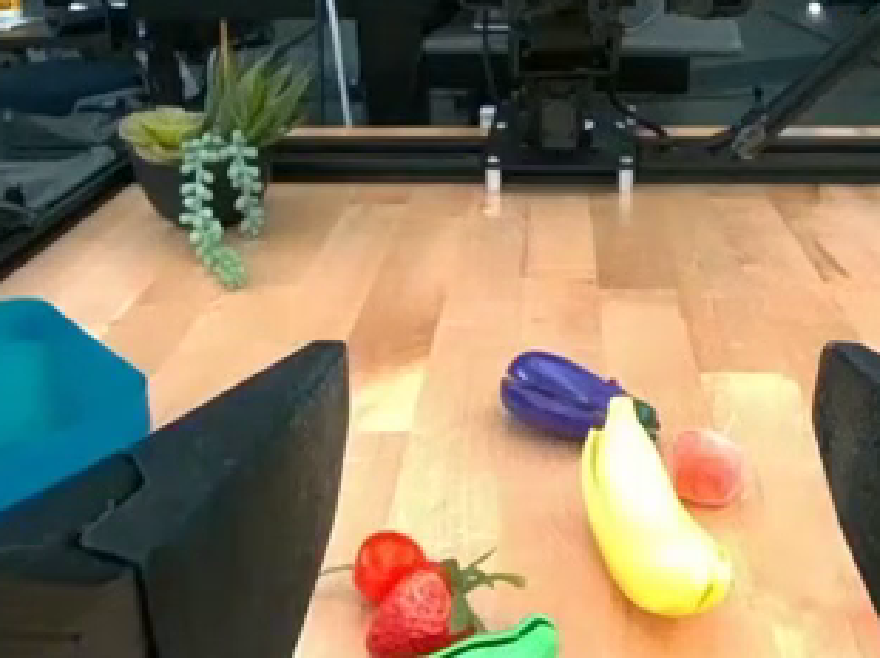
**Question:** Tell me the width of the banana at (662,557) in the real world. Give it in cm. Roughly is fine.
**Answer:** Somewhere near 3 cm.

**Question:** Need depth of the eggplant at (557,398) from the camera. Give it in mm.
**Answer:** 405 mm.

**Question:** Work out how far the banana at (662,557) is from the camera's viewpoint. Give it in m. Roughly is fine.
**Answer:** Maybe 0.30 m.

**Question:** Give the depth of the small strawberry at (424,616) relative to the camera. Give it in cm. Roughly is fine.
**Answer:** It's 28 cm away.

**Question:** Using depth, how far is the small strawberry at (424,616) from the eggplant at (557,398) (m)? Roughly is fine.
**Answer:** I'd say 0.14 m.

